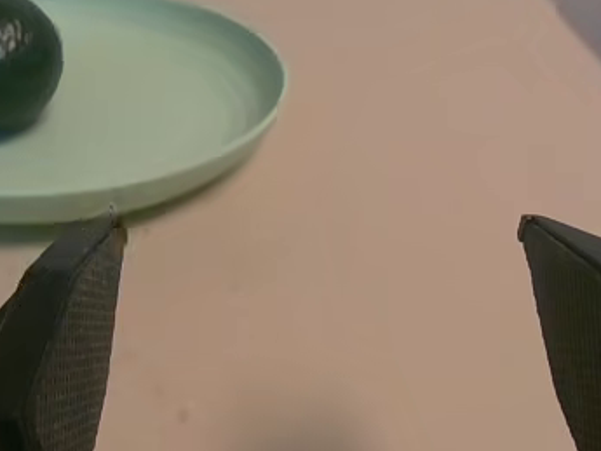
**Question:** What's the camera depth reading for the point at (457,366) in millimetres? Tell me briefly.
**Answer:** Roughly 220 millimeters from the viewpoint.

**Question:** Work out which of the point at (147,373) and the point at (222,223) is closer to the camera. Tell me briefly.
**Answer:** The point at (147,373) is the nearer one.

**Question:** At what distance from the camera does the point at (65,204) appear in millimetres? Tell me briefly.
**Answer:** That's 211 millimeters.

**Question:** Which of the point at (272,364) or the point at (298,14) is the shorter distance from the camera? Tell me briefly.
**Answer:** That would be the point at (272,364).

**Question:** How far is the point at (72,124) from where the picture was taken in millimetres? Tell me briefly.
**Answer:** Around 286 millimeters.

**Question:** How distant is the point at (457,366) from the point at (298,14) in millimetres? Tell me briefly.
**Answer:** Roughly 276 millimeters in a straight line.

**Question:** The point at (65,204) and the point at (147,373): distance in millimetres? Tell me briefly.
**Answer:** About 59 millimeters, straight-line.

